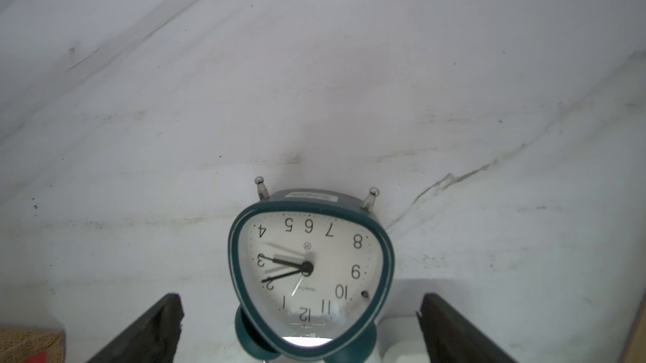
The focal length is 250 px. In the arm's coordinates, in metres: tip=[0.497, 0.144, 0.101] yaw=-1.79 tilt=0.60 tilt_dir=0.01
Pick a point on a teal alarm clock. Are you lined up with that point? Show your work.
Teal alarm clock: at (310, 275)
Where the gripper would land if it went straight down: (312, 279)
Offset right in the image ≈ -0.002 m
Offset up in the image ≈ 0.003 m
Image right, in the arm's axes = (cos(yaw), sin(yaw)) = (cos(-1.79), sin(-1.79)) = (-0.217, -0.976)
Image up, in the arm's axes = (-sin(yaw), cos(yaw)) = (0.976, -0.217)
Move = offset right × image right + offset up × image up = -0.002 × (-0.217, -0.976) + 0.003 × (0.976, -0.217) = (0.003, 0.001) m
Target = tip + move = (0.497, 0.144) + (0.003, 0.001) = (0.500, 0.145) m
Length of the move = √(0.003² + 0.001²) = 0.003 m
Lined up (within 0.02 m)? 0.003 < 0.02, so yes
